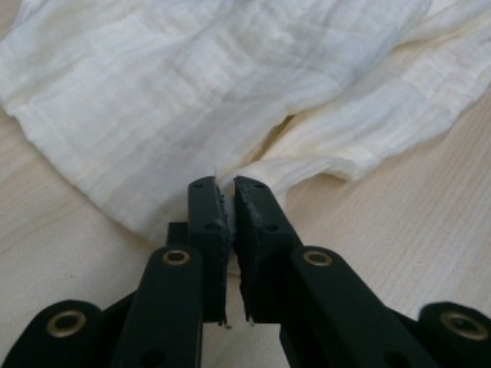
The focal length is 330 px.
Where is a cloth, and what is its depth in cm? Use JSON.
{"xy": [149, 88], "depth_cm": 15.1}
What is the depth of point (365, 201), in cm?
13.5
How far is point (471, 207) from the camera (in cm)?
13.5
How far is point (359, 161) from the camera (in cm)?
13.1
